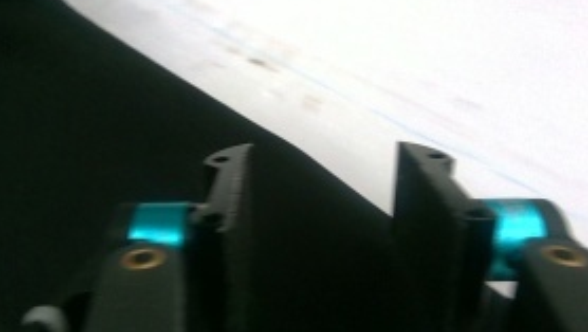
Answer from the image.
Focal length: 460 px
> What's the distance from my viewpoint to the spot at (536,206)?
Around 84 millimetres
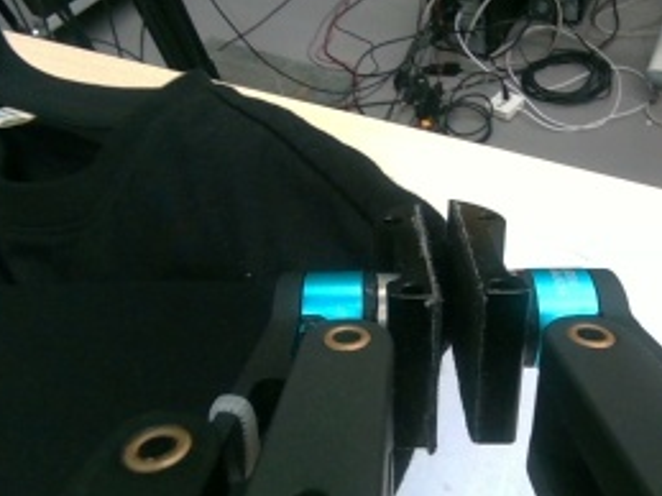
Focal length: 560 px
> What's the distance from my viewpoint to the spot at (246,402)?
Around 68 millimetres
